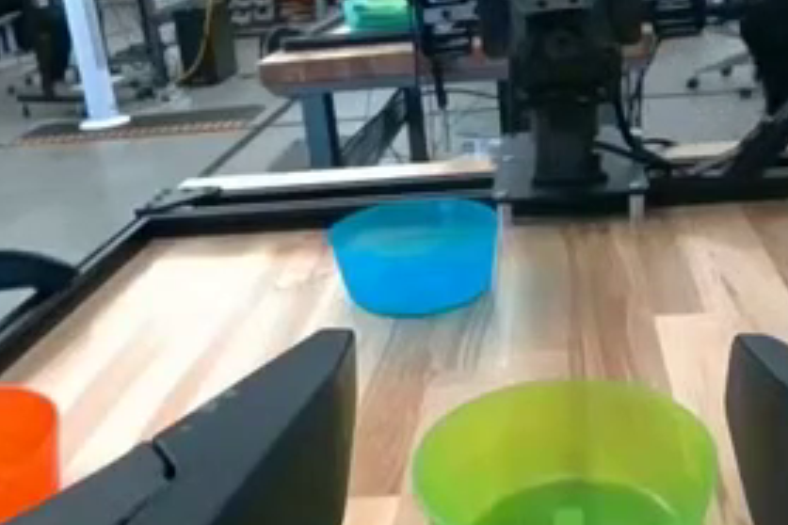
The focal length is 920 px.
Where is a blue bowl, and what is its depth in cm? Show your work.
Pixel: (442, 269)
Edge pixels: (337, 258), (492, 258)
Span in the image = 492 - 337 = 155 px
Real span ≈ 10.6 cm
Distance from the camera = focal length · real span / span in the image = 920 · 10.6 / 155 = 62.9 cm
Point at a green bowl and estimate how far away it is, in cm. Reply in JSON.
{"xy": [566, 467], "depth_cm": 41.8}
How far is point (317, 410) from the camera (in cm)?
8.8
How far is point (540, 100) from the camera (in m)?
0.76
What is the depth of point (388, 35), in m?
2.03
